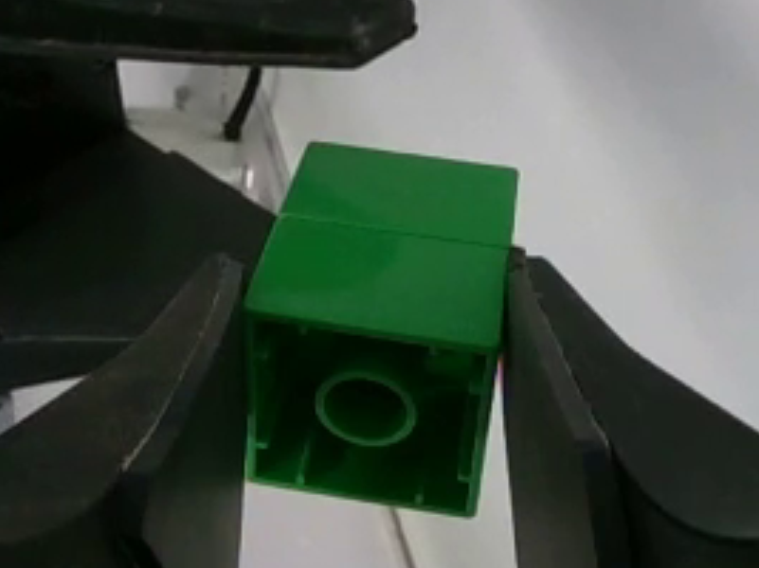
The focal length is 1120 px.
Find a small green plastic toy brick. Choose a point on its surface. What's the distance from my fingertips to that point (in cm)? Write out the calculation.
Where the fingertips would meet: pixel (377, 284), depth: about 14.9 cm
Small green plastic toy brick: pixel (373, 305), depth: about 13.5 cm
Ahead = object depth - fingertip depth = 13.5 - 14.9 = -1.4 cm
Right of the fingertips: about 0.0 cm
Down from the fingertips: about 0.1 cm
Distance = sqrt(ahead^2 + right^2 + down^2) = sqrt((-1.4)^2 + 0.0^2 + 0.1^2) = 1.4 cm
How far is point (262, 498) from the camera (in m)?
0.635
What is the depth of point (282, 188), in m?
0.656
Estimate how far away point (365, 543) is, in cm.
53.7
